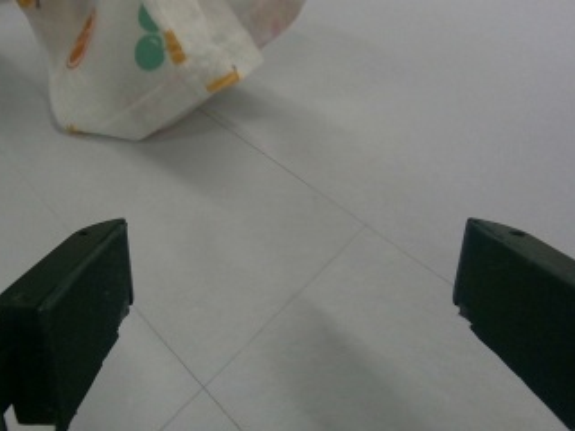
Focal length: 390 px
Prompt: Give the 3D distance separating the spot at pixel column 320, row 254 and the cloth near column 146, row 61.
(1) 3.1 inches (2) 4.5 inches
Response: 2

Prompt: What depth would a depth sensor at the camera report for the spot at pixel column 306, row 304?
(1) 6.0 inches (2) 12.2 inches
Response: 1

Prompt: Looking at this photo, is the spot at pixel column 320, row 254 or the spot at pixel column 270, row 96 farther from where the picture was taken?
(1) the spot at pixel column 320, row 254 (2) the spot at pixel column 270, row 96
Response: 2

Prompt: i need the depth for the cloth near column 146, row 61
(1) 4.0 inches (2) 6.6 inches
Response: 2

